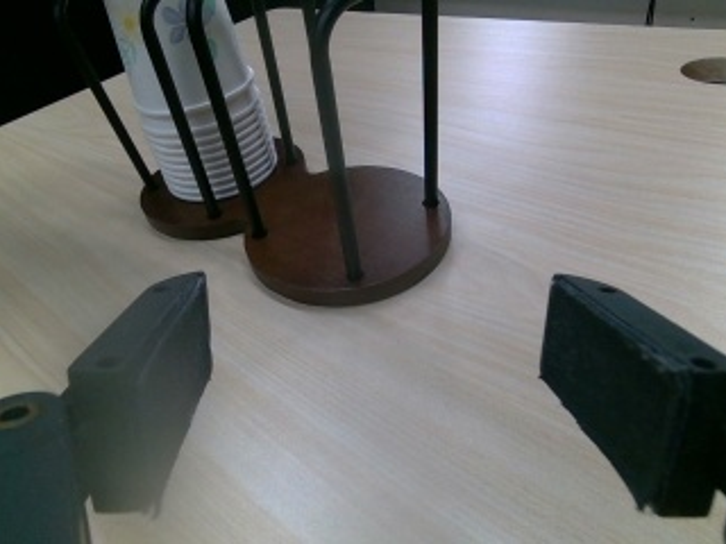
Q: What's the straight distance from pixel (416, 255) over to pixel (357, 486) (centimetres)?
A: ~10.7cm
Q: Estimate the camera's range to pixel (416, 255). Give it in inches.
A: ~9.0in
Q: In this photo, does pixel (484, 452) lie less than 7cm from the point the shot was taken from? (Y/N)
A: N
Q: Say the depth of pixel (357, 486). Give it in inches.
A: ~6.4in
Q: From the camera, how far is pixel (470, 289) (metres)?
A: ~0.225m
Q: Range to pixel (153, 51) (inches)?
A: ~8.4in
